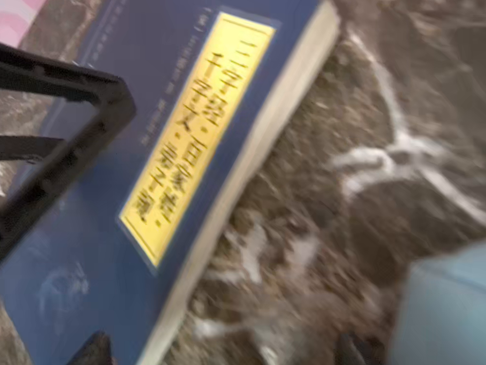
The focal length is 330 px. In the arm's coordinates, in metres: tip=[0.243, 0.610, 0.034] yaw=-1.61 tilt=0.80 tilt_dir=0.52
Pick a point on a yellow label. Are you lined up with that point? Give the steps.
Yellow label: at (199, 138)
Spot straight below the gripper: (255, 301)
Gap right in the picture ≈ -0.015 m
Gap up in the picture ≈ 0.053 m
Picture right, in the arm's axes = (cos(yaw), sin(yaw)) = (cos(-1.61), sin(-1.61)) = (-0.039, -0.999)
Picture up, in the arm's axes = (-sin(yaw), cos(yaw)) = (0.999, -0.039)
Move = gap right × picture right + gap up × picture up = -0.015 × (-0.039, -0.999) + 0.053 × (0.999, -0.039) = (0.054, 0.013) m
New position = tip + move = (0.243, 0.610) + (0.054, 0.013) = (0.297, 0.623) m
Distance to move = √(0.054² + 0.013²) = 0.056 m
Lined up (within 0.02 m)? 0.056 ≥ 0.02, so no
